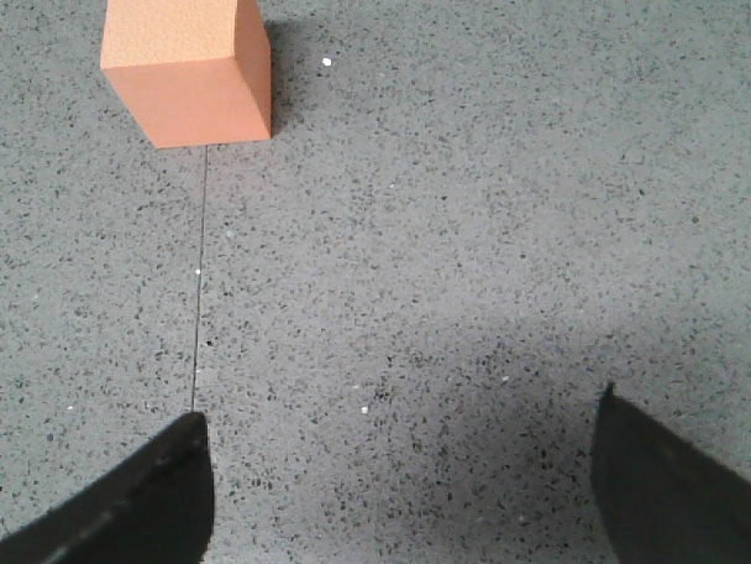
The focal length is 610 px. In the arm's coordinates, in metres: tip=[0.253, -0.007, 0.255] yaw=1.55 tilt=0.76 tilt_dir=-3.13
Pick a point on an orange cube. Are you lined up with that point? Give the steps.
Orange cube: at (188, 62)
Going straight down, the gripper lands at: (420, 500)
Gap right in the picture ≈ -0.092 m
Gap up in the picture ≈ 0.176 m
Picture right, in the arm's axes = (cos(yaw), sin(yaw)) = (cos(1.55), sin(1.55)) = (0.021, 1.000)
Picture up, in the arm's axes = (-sin(yaw), cos(yaw)) = (-1.000, 0.021)
Move = gap right × picture right + gap up × picture up = -0.092 × (0.021, 1.000) + 0.176 × (-1.000, 0.021) = (-0.178, -0.088) m
Goal = tip + move = (0.253, -0.007) + (-0.178, -0.088) = (0.075, -0.095) m
Length of the move = √((-0.178)² + (-0.088)²) = 0.199 m
Lined up (within 0.02 m)? 0.199 ≥ 0.02, so no
